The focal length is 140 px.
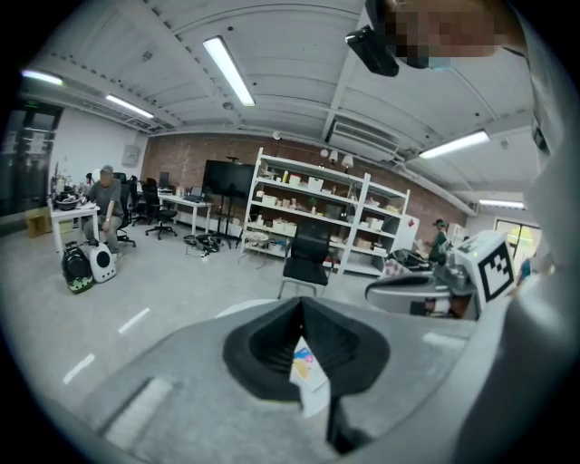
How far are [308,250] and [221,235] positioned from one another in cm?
201.6

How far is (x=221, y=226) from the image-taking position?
271.8cm

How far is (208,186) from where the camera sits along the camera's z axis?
2.274m

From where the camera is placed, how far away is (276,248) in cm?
233.8

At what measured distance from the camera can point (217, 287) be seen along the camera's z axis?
134.8 cm

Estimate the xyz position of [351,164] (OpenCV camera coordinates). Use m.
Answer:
(0.949, -1.099, 2.053)

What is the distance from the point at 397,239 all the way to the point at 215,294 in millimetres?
3016

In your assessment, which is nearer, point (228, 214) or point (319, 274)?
point (319, 274)

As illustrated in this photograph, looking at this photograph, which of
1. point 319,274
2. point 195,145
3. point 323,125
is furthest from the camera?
point 195,145

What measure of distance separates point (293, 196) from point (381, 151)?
1.841 m

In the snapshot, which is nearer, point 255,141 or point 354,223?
point 354,223

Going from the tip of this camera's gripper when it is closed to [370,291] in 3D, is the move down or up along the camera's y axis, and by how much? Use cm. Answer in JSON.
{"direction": "down", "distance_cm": 3.1}

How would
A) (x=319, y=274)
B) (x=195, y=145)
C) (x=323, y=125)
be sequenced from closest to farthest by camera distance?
(x=319, y=274), (x=323, y=125), (x=195, y=145)

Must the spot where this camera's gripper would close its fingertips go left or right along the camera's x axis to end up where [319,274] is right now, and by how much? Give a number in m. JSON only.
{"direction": "right", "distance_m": 0.265}

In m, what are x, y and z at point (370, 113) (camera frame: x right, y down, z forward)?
(1.127, -1.732, 1.501)

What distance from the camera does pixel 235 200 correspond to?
2694 millimetres

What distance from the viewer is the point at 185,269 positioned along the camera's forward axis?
141.7cm

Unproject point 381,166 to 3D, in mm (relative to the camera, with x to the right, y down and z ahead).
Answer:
(1845, -1351, 2434)

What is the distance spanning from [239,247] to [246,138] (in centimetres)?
225.5

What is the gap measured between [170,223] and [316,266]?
3.300 m

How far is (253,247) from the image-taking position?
7.519 feet

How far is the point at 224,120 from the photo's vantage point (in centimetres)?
228.0

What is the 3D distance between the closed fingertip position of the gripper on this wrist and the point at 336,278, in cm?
233.1

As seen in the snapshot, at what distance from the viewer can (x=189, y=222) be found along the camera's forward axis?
2697 millimetres

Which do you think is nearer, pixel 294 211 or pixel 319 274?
pixel 319 274

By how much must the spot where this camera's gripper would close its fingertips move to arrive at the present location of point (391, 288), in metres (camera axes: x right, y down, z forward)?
(0.121, 0.024, 0.041)

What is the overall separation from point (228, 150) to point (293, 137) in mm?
1362
